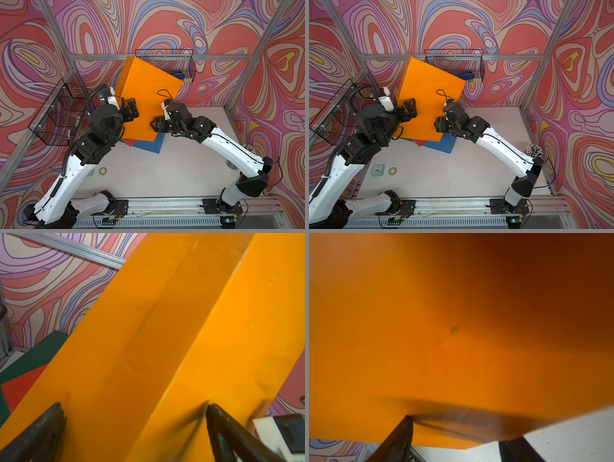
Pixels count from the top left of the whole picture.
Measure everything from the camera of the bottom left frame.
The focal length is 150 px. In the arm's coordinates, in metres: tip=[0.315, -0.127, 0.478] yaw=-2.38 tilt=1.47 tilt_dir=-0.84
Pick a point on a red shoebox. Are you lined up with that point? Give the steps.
Red shoebox: pixel (21, 388)
Spot straight below the gripper: (133, 411)
Offset right in the image ≈ -0.160 m
Offset up in the image ≈ 0.140 m
Image right, in the arm's axes = (cos(yaw), sin(yaw)) = (cos(-2.38), sin(-2.38)) = (-0.724, -0.690)
Image up, in the arm's axes = (-sin(yaw), cos(yaw)) = (0.690, -0.724)
Move = offset right * image right + offset up * image up = -0.160 * (-0.724, -0.690) + 0.140 * (0.690, -0.724) = (0.212, 0.009) m
Target = tip + move = (0.315, -0.127) + (0.212, 0.009) = (0.527, -0.118) m
Distance to move = sqrt(0.212^2 + 0.009^2) = 0.212 m
Lined up (within 0.02 m)? 0.212 >= 0.02, so no
